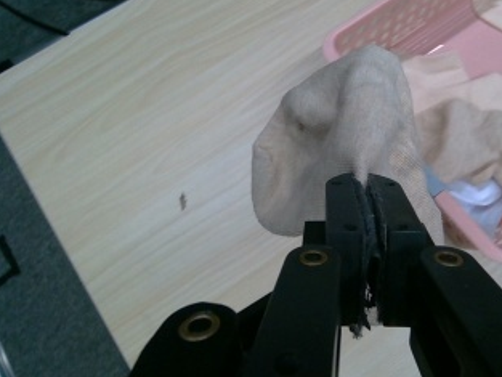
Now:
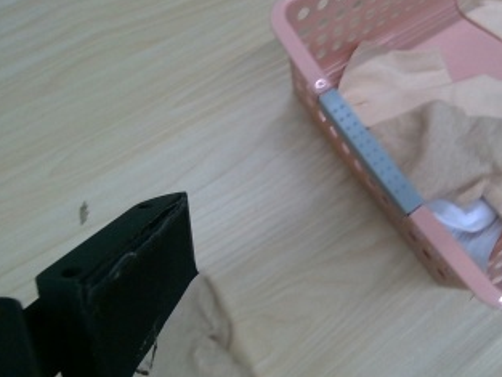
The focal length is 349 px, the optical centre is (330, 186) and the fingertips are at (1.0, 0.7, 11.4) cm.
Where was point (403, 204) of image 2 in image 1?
[429, 189]
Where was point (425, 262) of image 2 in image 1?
[448, 231]
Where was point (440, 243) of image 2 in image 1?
[456, 216]
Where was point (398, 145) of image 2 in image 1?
[423, 137]
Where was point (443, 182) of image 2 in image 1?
[460, 168]
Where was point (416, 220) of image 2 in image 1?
[439, 200]
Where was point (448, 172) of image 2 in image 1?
[464, 159]
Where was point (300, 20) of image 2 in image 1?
[343, 44]
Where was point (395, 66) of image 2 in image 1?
[419, 68]
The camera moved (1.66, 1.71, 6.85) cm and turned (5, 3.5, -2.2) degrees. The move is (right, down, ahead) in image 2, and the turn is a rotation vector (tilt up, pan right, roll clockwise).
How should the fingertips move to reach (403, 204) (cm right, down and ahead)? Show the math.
Same point in image 1: (429, 189)
Lens distortion: small
Corrected for the turn = (429, 189) rotated by (-5, -3.5, 2.2) degrees = (406, 223)
Shift in y = 223 - 204 = 19 px
Pixels from centre = 223 - 186 = 37 px
Depth = (focal length * move down - pixels from centre * move ahead) / shift = (349 * 1.71 - 37 * 6.85) / 19 = (596.79 - 253.45) / 19 = 343.34 / 19 = 18.1 cm
Right of the camera = (x - centre x) * depth / focal length = (403 - 330) * 18.1 / 349 = 3.8 cm
Down from the camera = (y - centre y) * depth / focal length = (204 - 186) * 18.1 / 349 = 0.9 cm
From the fingertips = (right, down, depth) - fingertips = (3.8, 0.9, 18.1) - (1.0, 0.7, 11.4) = (2.8, 0.2, 6.7) cm
Between the fingers? no
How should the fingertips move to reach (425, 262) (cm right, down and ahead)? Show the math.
Same point in image 1: (448, 231)
Lens distortion: small
Corrected for the turn = (448, 231) rotated by (-5, -3.5, 2.2) degrees = (424, 265)
Shift in y = 265 - 262 = 3 px, too small to triangulate
Depth by eye: about 24.0 cm
Right of the camera = (x - centre x) * depth / focal length = (425 - 330) * 24.0 / 349 = 6.5 cm
Down from the camera = (y - centre y) * depth / focal length = (262 - 186) * 24.0 / 349 = 5.2 cm
From the fingertips = (right, down, depth) - fingertips = (6.5, 5.2, 24.0) - (1.0, 0.7, 11.4) = (5.5, 4.5, 12.6) cm
Between the fingers? no
